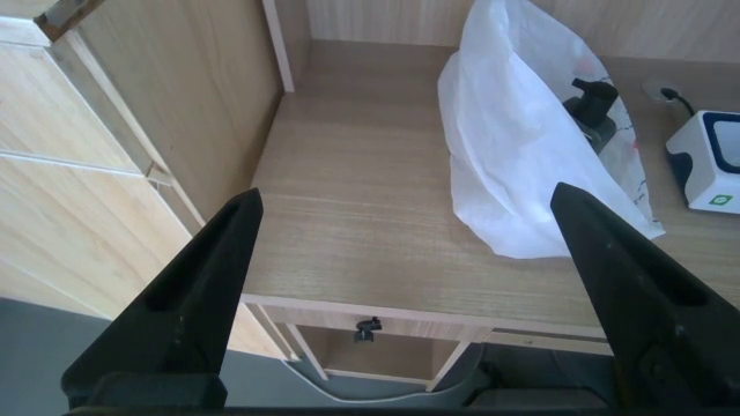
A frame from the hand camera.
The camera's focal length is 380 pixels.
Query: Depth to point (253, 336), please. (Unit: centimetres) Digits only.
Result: 81
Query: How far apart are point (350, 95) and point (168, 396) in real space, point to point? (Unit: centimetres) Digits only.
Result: 55
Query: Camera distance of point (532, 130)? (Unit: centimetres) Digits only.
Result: 37
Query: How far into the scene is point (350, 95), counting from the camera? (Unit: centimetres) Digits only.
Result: 57
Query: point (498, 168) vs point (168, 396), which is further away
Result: point (498, 168)
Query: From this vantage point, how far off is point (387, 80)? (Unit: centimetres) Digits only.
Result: 59
